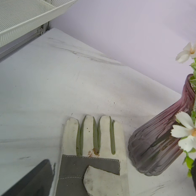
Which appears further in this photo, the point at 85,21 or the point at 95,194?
the point at 85,21

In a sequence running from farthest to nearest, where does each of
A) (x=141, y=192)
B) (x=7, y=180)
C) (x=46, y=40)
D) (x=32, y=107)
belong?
(x=46, y=40) → (x=32, y=107) → (x=141, y=192) → (x=7, y=180)

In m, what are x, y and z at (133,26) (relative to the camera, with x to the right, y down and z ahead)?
(0.128, -0.245, 0.489)

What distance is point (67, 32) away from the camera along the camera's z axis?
575 mm

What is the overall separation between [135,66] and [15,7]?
0.416 meters

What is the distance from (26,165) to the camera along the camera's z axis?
278 millimetres

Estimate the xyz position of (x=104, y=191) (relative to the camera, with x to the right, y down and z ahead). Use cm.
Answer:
(1.4, 15.9, 27.6)

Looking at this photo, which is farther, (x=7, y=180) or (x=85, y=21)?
(x=85, y=21)

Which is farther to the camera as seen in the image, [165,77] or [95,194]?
[165,77]

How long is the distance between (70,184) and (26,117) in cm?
15.3

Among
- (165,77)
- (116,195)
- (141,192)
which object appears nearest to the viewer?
(116,195)

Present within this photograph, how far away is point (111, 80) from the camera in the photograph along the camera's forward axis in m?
0.492

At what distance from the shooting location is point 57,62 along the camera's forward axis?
46.0 cm

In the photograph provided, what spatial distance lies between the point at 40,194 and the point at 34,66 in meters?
0.379

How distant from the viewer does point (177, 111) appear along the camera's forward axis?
0.776 ft

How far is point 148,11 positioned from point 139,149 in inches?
16.29

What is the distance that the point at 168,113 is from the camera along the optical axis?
258 millimetres

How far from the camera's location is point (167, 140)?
0.256 metres

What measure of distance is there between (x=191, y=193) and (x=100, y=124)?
275 millimetres

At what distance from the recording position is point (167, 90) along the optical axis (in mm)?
574

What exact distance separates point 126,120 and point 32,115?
0.230 meters

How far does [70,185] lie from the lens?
10.70 inches

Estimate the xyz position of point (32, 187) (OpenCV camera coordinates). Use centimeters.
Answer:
(-3.3, 4.3, 8.6)
